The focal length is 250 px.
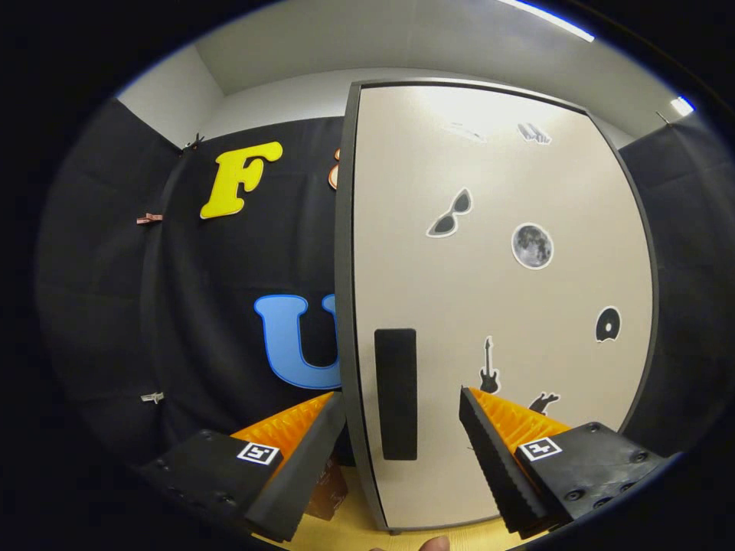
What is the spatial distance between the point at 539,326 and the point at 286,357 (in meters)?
0.78

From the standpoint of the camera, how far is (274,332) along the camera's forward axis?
2.591 feet

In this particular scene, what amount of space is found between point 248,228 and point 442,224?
81.7cm

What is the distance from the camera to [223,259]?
82.6cm

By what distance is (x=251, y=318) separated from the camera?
2.671 feet

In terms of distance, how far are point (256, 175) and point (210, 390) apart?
38.95 inches

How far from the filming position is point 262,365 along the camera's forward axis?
0.78 m

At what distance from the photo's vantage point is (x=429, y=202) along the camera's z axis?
20.9cm

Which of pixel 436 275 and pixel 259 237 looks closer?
pixel 436 275

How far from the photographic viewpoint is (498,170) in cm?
20.7

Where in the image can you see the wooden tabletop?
[364,533]

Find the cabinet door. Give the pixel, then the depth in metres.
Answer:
(503,306), 0.193 metres

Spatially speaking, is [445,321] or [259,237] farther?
[259,237]

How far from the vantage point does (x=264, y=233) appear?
83.4 cm

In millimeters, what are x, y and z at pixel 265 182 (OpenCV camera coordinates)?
(-400, -404, 845)

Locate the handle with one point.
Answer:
[395,394]

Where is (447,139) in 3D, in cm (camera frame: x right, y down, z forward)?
(7.7, -16.4, 21.6)

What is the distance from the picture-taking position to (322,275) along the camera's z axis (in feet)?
2.54

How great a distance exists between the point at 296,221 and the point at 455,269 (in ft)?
2.33
